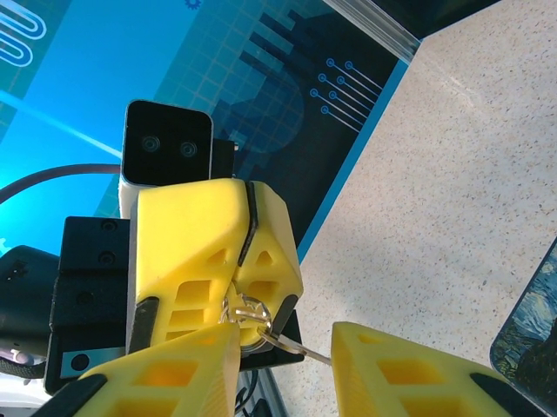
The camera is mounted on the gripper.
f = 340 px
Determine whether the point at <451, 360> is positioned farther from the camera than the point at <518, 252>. no
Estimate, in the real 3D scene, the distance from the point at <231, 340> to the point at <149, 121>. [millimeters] 118
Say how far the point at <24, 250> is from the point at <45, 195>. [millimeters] 534
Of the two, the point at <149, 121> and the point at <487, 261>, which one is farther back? point at <487, 261>
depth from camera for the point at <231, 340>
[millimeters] 82
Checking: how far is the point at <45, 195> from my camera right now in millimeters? 640
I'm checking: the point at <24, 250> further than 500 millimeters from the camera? no
